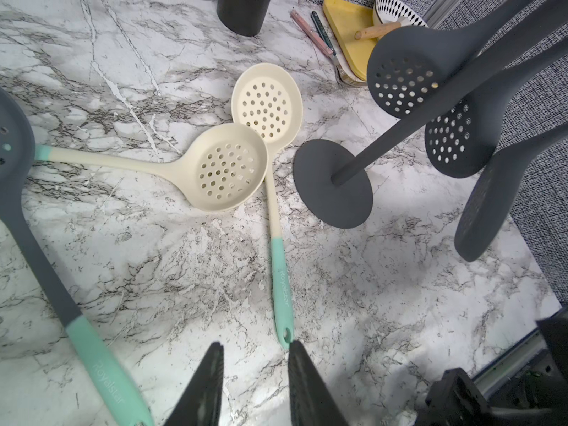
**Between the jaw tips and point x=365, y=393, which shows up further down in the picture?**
Point x=365, y=393.

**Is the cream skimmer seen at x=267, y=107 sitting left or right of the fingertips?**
Right.

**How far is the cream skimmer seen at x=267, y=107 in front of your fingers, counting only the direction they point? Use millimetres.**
289 millimetres.

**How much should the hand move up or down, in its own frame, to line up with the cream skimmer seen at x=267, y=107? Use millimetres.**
Up: 67 millimetres.

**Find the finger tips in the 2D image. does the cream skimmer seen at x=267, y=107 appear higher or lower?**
Higher.

